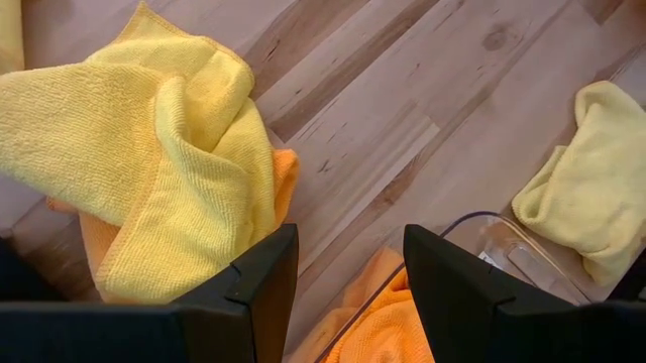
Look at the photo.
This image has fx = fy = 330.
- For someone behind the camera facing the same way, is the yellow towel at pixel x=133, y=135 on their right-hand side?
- no
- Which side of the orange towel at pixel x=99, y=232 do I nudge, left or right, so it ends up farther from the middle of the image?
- right
